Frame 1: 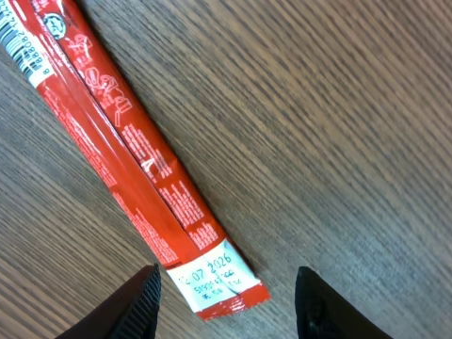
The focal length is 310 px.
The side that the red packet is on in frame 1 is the left.
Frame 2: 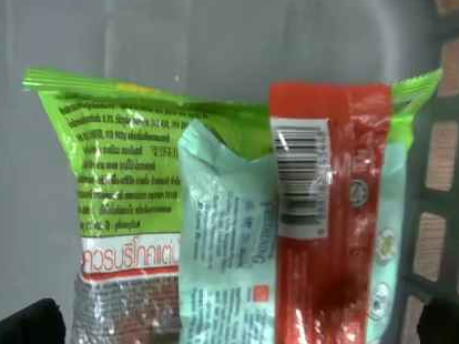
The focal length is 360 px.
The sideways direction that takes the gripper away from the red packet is left.
